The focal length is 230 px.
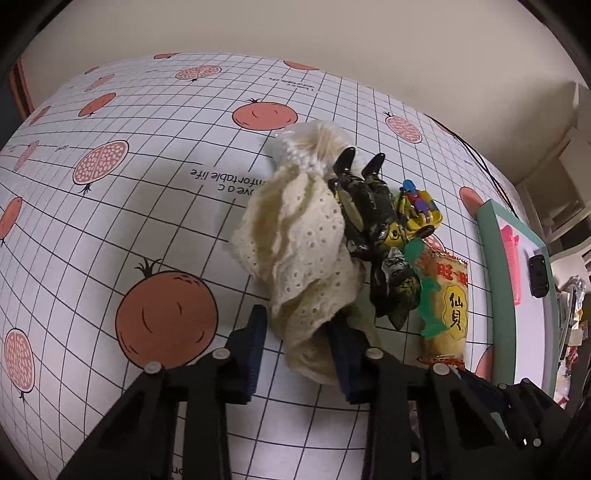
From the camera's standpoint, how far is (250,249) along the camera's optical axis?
115 millimetres

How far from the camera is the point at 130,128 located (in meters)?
0.17

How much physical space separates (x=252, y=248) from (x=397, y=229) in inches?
3.01

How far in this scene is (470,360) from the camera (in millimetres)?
142

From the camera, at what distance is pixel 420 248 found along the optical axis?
0.370 ft

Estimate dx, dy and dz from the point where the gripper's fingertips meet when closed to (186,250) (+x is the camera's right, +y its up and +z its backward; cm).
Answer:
(-7.0, 3.7, -0.6)

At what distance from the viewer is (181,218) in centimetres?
14.5

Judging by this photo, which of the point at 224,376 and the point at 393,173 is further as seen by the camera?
the point at 393,173

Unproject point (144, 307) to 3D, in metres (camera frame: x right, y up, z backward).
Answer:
(-0.093, -0.033, -0.117)

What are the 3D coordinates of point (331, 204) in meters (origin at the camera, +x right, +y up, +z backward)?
(0.016, 0.022, -0.097)

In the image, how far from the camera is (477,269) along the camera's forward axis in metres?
0.19

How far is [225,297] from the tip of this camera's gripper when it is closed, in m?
0.04

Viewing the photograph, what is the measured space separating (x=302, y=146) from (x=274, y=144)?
1.05 inches

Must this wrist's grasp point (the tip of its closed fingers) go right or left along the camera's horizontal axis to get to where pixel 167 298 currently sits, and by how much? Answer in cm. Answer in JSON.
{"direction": "left", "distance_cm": 7.8}

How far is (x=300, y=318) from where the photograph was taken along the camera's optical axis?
3.90 inches

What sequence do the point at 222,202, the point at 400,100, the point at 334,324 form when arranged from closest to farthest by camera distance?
1. the point at 334,324
2. the point at 222,202
3. the point at 400,100

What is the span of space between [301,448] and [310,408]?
2.9 cm

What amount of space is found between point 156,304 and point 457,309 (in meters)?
0.20

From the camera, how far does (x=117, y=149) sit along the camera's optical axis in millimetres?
160

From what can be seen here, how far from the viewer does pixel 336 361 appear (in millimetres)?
86

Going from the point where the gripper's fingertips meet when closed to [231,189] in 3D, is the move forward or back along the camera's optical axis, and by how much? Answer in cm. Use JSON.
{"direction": "forward", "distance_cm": 3.2}

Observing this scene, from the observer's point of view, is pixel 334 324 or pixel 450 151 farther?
pixel 450 151

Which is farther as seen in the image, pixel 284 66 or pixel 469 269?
pixel 284 66

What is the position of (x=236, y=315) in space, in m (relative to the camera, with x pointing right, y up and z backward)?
(-0.034, -0.036, -0.128)

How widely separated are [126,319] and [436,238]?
0.857ft

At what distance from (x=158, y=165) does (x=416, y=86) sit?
485mm

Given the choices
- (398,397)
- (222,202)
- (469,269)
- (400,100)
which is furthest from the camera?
(400,100)
